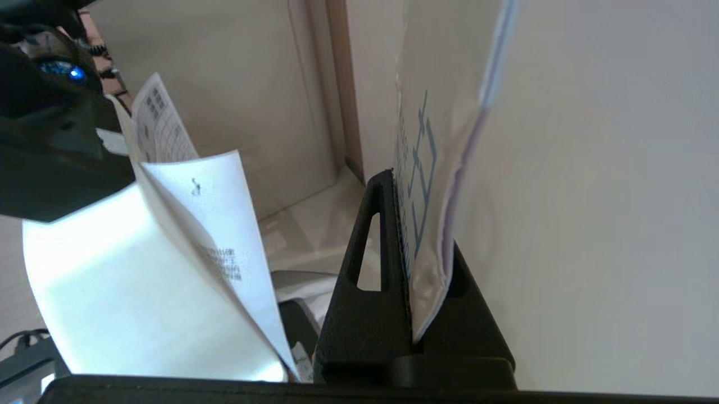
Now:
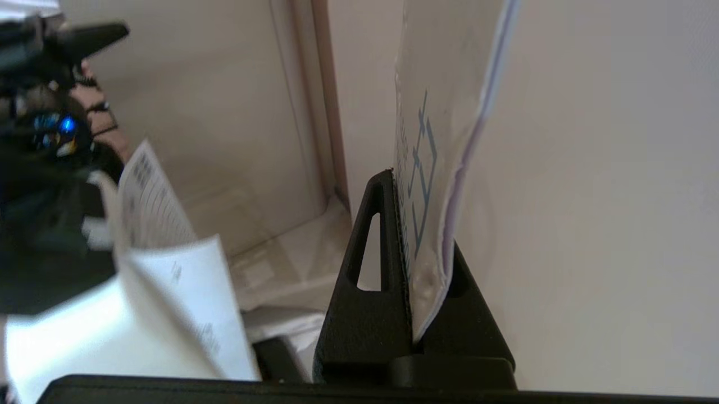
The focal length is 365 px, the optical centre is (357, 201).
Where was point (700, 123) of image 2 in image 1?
out of view
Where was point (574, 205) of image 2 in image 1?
[608, 135]
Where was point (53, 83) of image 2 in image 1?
[59, 28]
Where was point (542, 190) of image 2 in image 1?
[572, 122]
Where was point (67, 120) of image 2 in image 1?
[77, 69]
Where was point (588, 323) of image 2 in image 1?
[617, 266]
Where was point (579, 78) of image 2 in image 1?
out of view
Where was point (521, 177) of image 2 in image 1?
[549, 110]
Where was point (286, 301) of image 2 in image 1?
[299, 270]
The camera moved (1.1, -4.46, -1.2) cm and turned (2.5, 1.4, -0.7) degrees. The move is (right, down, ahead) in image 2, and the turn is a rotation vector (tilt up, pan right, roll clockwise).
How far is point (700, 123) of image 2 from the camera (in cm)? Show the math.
Match in image 1: out of view, so can't triangulate
Estimated depth: about 22.4 cm
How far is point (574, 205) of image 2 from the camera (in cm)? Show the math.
Match in image 1: (608, 135)
Lens distortion: small
Corrected for the turn = (608, 135) rotated by (-2.5, -1.4, 0.7) degrees = (594, 155)
Parallax in y = 155 - 205 = -50 px
Pixels from centre = 155 - 201 = -46 px
Depth = (focal length * move down - pixels from centre * move ahead) / parallax = (365 * (-4.46) - (-46) * (-1.2)) / (-50) = (-1627.9 - 55.2) / (-50) = -1683.1 / (-50) = 33.7 cm
